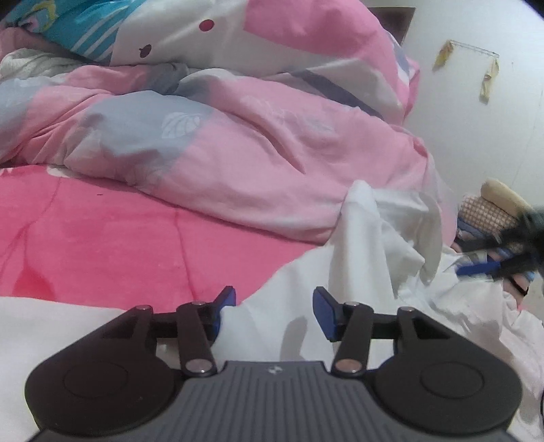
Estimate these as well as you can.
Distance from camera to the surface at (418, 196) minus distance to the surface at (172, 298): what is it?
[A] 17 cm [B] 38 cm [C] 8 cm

A

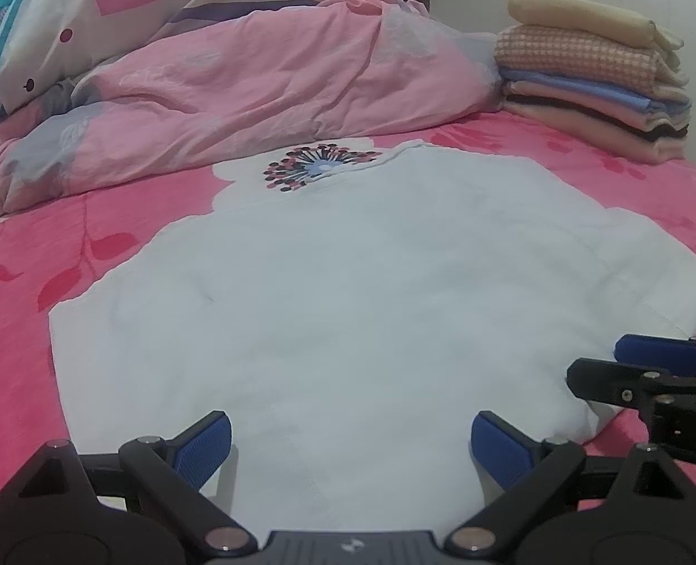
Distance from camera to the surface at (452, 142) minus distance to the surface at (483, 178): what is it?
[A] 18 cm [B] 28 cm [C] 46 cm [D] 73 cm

A

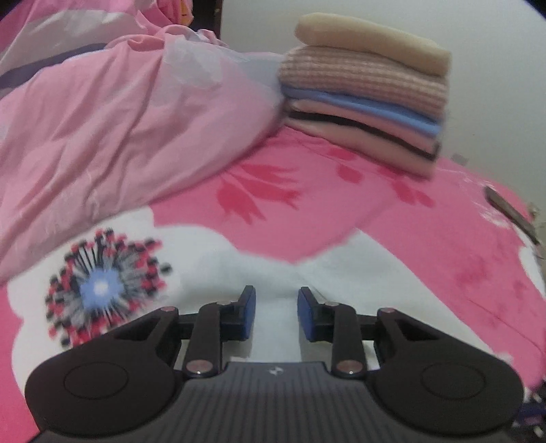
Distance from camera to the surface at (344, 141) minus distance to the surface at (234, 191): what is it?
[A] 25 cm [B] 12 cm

B

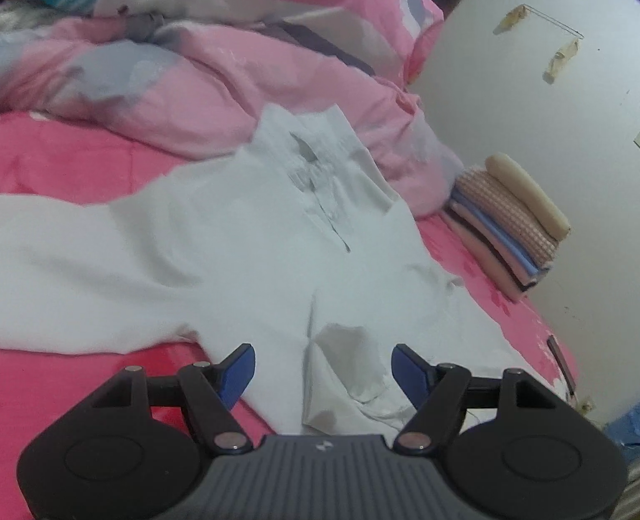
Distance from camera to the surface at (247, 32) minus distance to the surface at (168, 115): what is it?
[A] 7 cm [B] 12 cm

A

